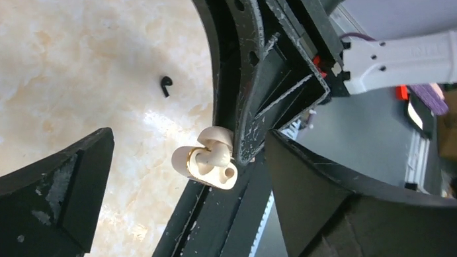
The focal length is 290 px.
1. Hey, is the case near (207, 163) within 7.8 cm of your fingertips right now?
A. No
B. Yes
B
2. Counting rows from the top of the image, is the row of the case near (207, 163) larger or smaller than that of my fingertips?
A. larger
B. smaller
A
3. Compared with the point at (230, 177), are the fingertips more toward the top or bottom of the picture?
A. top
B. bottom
A
